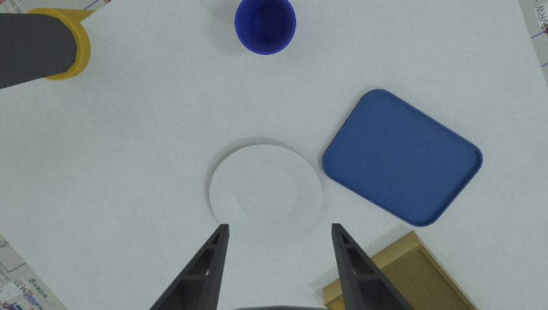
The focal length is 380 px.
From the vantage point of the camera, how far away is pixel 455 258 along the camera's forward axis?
1.910ft

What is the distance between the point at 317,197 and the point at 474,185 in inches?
8.76

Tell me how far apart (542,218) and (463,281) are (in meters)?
0.147

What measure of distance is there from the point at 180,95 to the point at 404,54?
0.984 feet

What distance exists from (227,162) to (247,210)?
0.277 feet

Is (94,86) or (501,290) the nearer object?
(94,86)

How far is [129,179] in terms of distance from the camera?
56.5cm

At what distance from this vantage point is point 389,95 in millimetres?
502

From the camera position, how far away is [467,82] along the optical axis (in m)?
0.495

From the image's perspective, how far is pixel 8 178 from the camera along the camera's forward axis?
575mm

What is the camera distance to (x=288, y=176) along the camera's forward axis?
1.793 feet

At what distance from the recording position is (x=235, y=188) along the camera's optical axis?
1.828 ft

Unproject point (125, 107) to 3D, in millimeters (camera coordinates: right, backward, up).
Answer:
(-206, -529, 66)

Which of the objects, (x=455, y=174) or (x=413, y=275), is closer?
(x=455, y=174)

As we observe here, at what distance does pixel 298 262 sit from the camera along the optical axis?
59.8 cm

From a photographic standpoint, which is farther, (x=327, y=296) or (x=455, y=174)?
(x=327, y=296)

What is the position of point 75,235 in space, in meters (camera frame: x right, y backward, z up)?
(-0.313, -0.602, -0.127)
